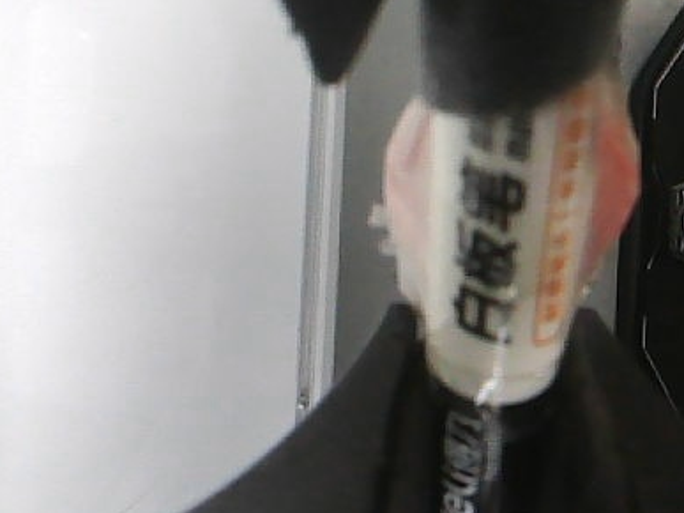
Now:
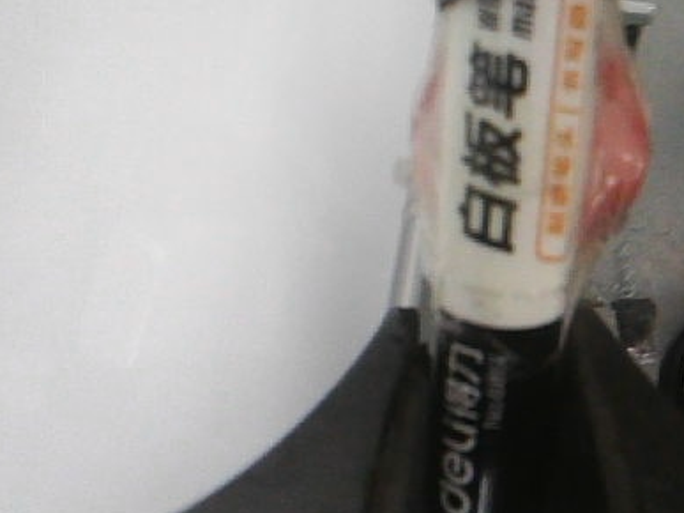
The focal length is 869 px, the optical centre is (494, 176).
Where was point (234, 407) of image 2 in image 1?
[133, 197]
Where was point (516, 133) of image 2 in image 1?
moved
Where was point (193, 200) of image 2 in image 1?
out of view
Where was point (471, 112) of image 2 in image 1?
moved
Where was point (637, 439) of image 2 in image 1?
on the gripper
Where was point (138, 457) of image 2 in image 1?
[29, 262]
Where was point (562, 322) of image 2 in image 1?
on the gripper
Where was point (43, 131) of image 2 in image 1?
out of view
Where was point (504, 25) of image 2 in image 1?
moved
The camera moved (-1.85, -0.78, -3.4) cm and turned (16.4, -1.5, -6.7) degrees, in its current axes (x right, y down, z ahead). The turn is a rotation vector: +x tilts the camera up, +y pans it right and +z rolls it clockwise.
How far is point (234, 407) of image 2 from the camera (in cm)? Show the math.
In image 1: (133, 197)
Lens distortion: small
Without the rotation = (133, 197) rotated by (-16.4, 1.5, 6.7) degrees = (130, 409)
Parallax in x = 130 - 234 = -104 px
Pixels from centre = 130 - 494 = -364 px
Depth = (focal length * move right - pixels from centre * move ahead) / parallax = (869 * (-1.85) - (-364) * (-3.4)) / (-104) = (-1607.65 - 1237.6) / (-104) = -2845.25 / (-104) = 27.4 cm
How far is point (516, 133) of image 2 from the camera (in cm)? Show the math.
In image 1: it moved, so can't triangulate
Depth ~ 8.9 cm
